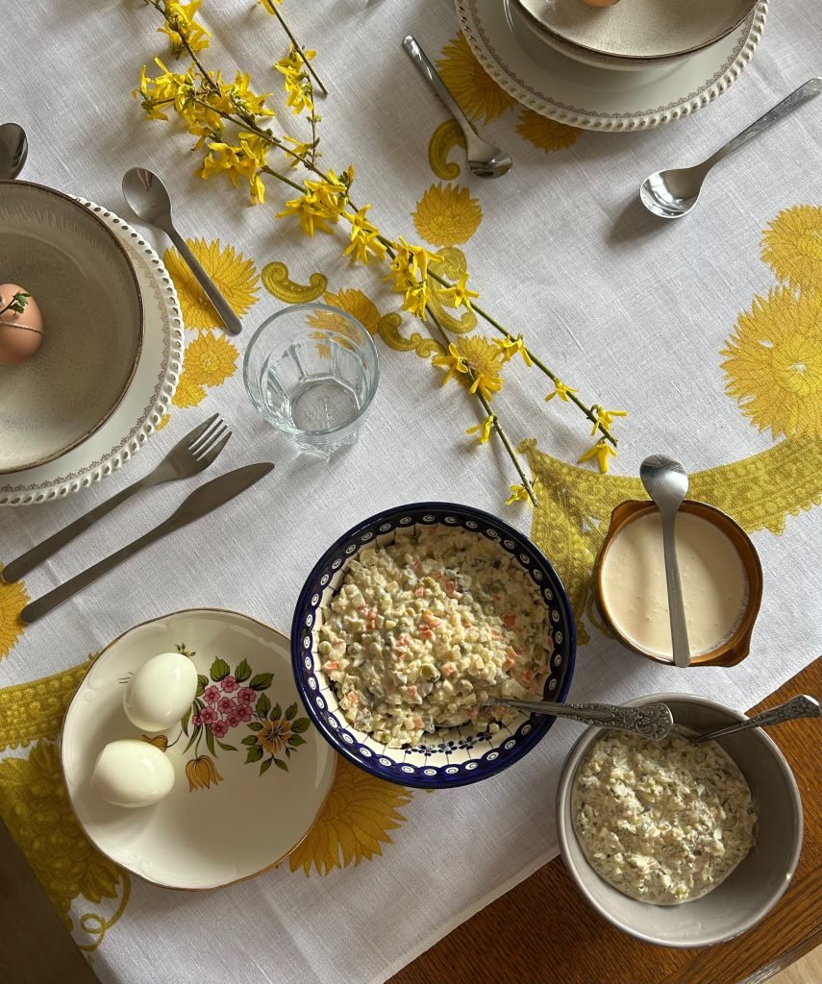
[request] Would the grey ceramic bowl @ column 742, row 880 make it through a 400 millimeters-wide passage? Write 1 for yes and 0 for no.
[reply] 1
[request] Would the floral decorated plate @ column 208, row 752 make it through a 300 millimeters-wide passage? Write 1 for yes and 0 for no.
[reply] 1
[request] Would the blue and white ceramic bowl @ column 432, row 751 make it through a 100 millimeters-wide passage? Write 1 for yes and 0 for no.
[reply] 0
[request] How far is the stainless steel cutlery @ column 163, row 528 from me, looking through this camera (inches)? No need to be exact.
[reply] The camera is separated from the stainless steel cutlery @ column 163, row 528 by 36 inches.
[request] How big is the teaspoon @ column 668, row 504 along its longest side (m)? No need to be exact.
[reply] The object referred to as the teaspoon @ column 668, row 504 is roughly 0.14 meters long.
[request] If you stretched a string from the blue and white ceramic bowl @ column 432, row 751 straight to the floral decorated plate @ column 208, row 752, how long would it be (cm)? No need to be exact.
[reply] The straight-line distance between the blue and white ceramic bowl @ column 432, row 751 and the floral decorated plate @ column 208, row 752 is 16 centimeters.
